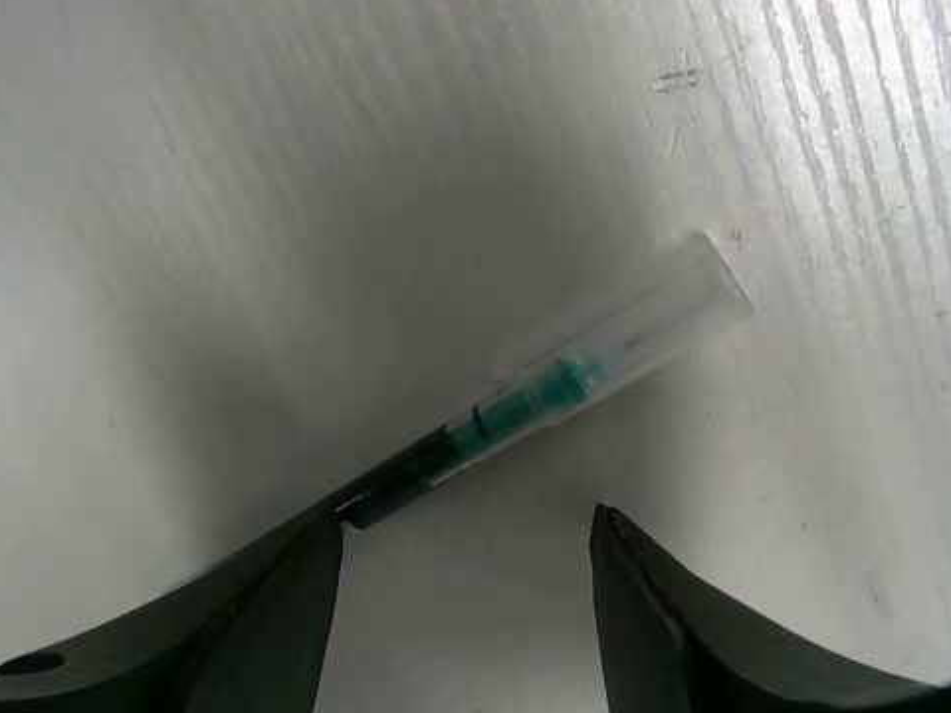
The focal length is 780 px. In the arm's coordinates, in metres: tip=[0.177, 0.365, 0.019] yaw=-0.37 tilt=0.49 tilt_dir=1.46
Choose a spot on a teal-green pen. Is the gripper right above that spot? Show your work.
Teal-green pen: pixel (537, 399)
Where the gripper would land: (470, 510)
Offset right in the image ≈ 0.012 m
Offset up in the image ≈ 0.026 m
Image right, in the arm's axes = (cos(yaw), sin(yaw)) = (cos(-0.37), sin(-0.37)) = (0.932, -0.362)
Image up, in the arm's axes = (-sin(yaw), cos(yaw)) = (0.362, 0.932)
Move = offset right · image right + offset up · image up = 0.012 · (0.932, -0.362) + 0.026 · (0.362, 0.932) = (0.021, 0.020) m
Goal = tip + move = (0.177, 0.365) + (0.021, 0.020) = (0.198, 0.385) m
Length of the move = √(0.021² + 0.020²) = 0.029 m
Lined up (within 0.02 m)? 0.029 ≥ 0.02, so no
